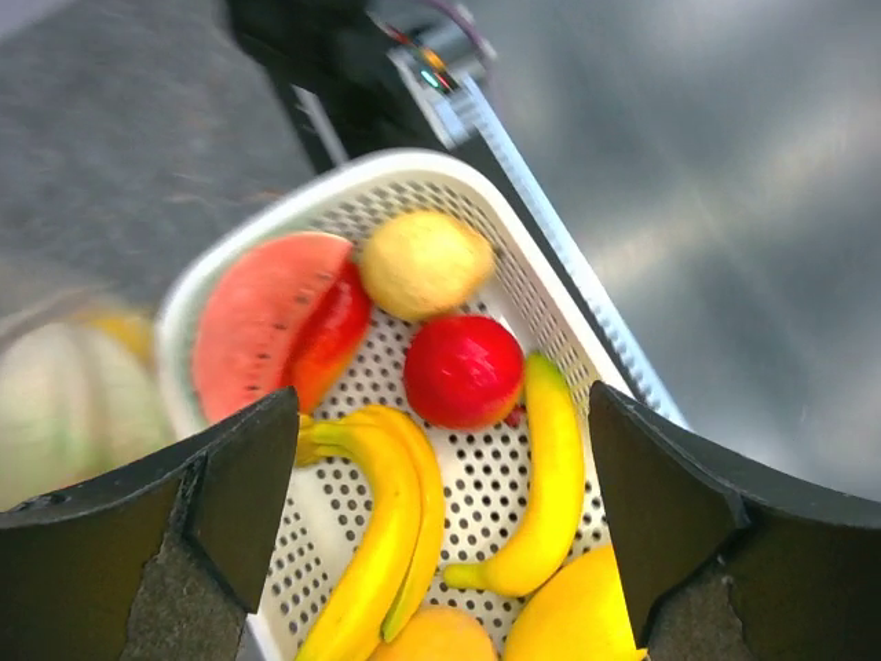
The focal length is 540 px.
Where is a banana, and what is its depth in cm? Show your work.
Position in the image: (525, 563)
Edge pixels: (494, 591), (570, 395)
Span in the image = sqrt((570 - 494)^2 + (591 - 395)^2) = 210 px
Physical span ≈ 13.2 cm
Distance = focal length * physical span / span in the image = 540 * 13.2 / 210 = 33.9 cm
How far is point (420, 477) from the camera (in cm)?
32.8
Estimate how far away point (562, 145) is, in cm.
41.5
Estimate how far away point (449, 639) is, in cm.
30.4
